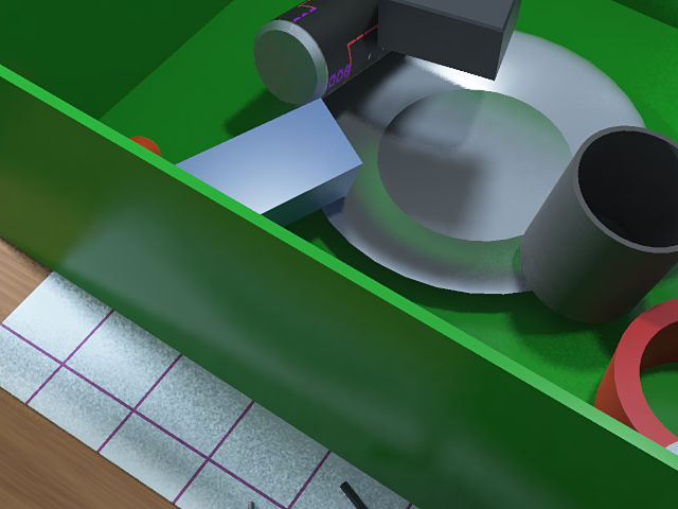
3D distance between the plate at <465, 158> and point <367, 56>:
9.0 centimetres
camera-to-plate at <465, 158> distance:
63.1 centimetres
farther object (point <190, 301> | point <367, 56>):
point <367, 56>
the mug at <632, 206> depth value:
55.9 centimetres
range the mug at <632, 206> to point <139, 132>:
30.7 centimetres
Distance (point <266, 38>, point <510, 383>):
28.9 centimetres
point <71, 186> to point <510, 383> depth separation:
11.7 centimetres
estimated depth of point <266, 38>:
57.7 centimetres
